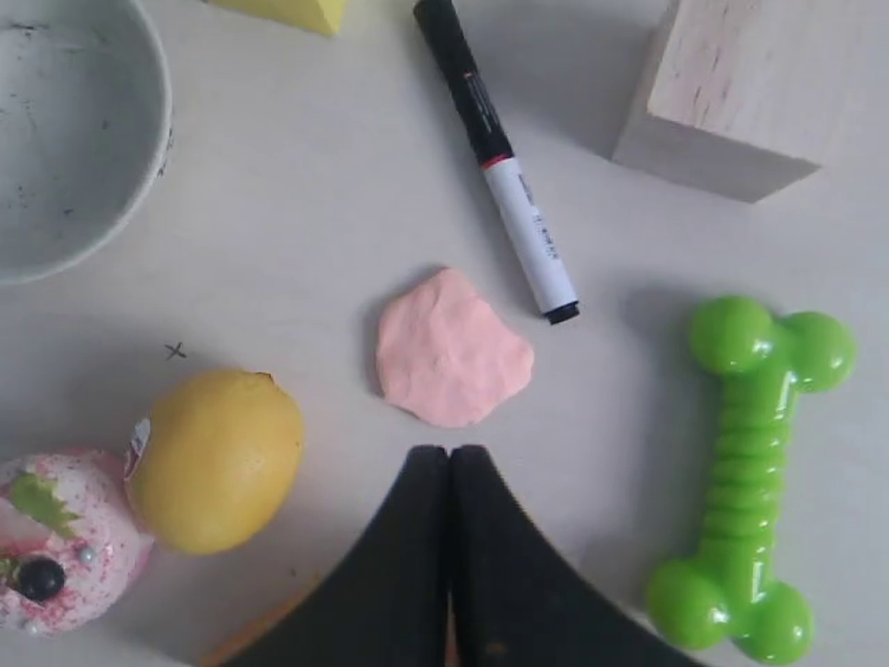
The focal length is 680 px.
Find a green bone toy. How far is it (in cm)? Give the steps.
Position in the image: (711, 596)
Endpoints: (726, 636), (778, 319)
Size in pixels = √((778 - 726)² + (636 - 319)²) = 321 px
Real size ≈ 11.7 cm
Distance = focal length × real size / size in pixels = 680 × 11.7 / 321 = 24.8 cm
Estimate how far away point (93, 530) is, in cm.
25.1
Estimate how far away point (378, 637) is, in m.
0.064
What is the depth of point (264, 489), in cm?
24.2
